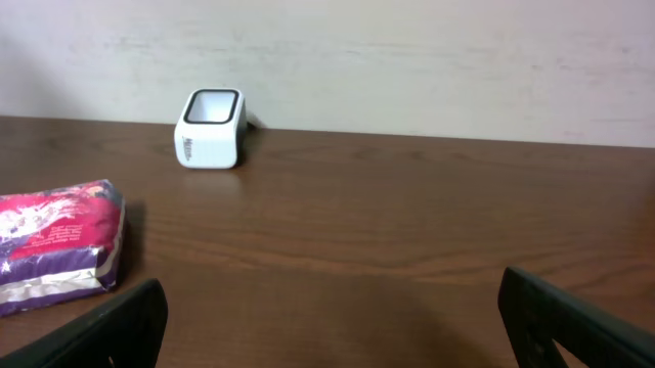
the white desktop scanner at pixel (x=210, y=128) z-depth ... 46.3 centimeters
the white desktop scanner at pixel (x=210, y=128) offset left or right ... 16.2 centimeters left
